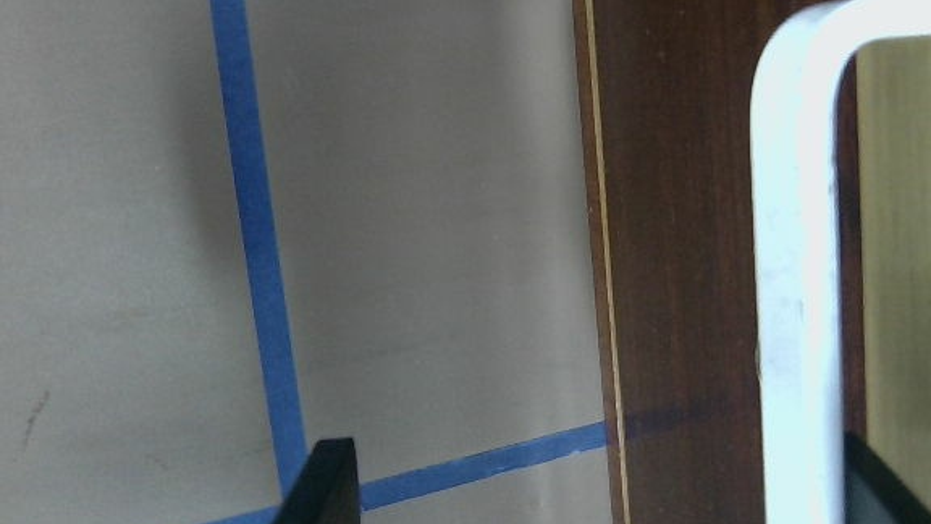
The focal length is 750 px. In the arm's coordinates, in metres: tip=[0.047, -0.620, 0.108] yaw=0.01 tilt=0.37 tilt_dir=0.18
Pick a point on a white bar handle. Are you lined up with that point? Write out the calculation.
White bar handle: pixel (800, 275)
Where the gripper would land: (444, 331)
Offset right in the image ~ 0.016 m
Offset up in the image ~ 0.044 m
Image right, in the arm's axes = (cos(yaw), sin(yaw)) = (cos(0.01), sin(0.01)) = (1.000, 0.010)
Image up, in the arm's axes = (-sin(yaw), cos(yaw)) = (-0.010, 1.000)
Move = offset right * image right + offset up * image up = 0.016 * (1.000, 0.010) + 0.044 * (-0.010, 1.000) = (0.016, 0.044) m
New position = tip + move = (0.047, -0.620) + (0.016, 0.044) = (0.063, -0.576) m
Distance to move = sqrt(0.016**2 + 0.044**2) = 0.047 m
Lined up (within 0.02 m)? 0.047 >= 0.02, so no
